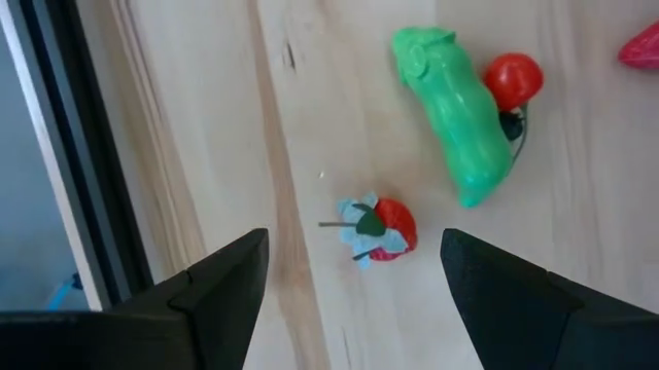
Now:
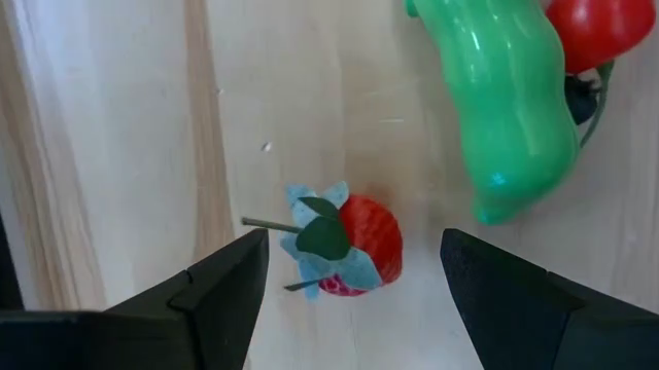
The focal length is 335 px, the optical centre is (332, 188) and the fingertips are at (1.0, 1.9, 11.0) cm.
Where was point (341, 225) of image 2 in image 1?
[377, 217]
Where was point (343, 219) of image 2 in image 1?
[377, 213]
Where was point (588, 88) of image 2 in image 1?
[516, 118]
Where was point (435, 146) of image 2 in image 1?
[428, 162]
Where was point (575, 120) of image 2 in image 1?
[508, 140]
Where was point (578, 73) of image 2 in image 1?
[509, 109]
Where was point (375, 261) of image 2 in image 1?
[402, 234]
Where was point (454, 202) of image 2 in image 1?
[445, 195]
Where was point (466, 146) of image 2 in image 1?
[448, 163]
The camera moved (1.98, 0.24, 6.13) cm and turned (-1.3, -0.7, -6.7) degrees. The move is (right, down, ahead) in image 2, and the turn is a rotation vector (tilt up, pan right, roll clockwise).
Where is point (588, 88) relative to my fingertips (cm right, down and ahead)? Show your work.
In image 1: (516, 118)
Lens distortion: small
Without the rotation = (516, 118) rotated by (1.3, 0.7, 6.7) degrees = (530, 132)
Disparity in x = 530 − 588 = -58 px
Pixels from centre = 530 − 332 = 198 px
Depth = (focal length × move right − pixels from centre × move ahead) / disparity = (335 × 1.98 − 198 × 6.13) / (-58) = (663.3 − 1213.74) / (-58) = -550.44 / (-58) = 9.5 cm
Right of the camera = (x − centre x) × depth / focal length = (588 − 332) × 9.5 / 335 = 7.3 cm
Down from the camera = (y − centre y) × depth / focal length = (88 − 188) × 9.5 / 335 = -2.8 cm
Offset = (right, down, depth) − fingertips = (7.3, -2.8, 9.5) − (1.0, 1.9, 11.0) = (6.3, -4.7, -1.5) cm
Is that point where the fingertips would close? no
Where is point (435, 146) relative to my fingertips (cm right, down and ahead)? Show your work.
In image 1: (428, 162)
Lens distortion: small
Without the rotation = (428, 162) rotated by (1.3, 0.7, 6.7) degrees = (435, 166)
Disparity in y = 166 − 146 = 20 px
Pixels from centre = 166 − 188 = -22 px
Depth = (focal length × move down − pixels from centre × move ahead) / disparity = (335 × 0.24 − (-22) × 6.13) / 20 = (80.4 − (-134.86)) / 20 = 215.26 / 20 = 10.8 cm
Right of the camera = (x − centre x) × depth / focal length = (435 − 332) × 10.8 / 335 = 3.3 cm
Down from the camera = (y − centre y) × depth / focal length = (146 − 188) × 10.8 / 335 = -1.4 cm
Offset = (right, down, depth) − fingertips = (3.3, -1.4, 10.8) − (1.0, 1.9, 11.0) = (2.3, -3.3, -0.2) cm
Is that point where the fingertips would close? no
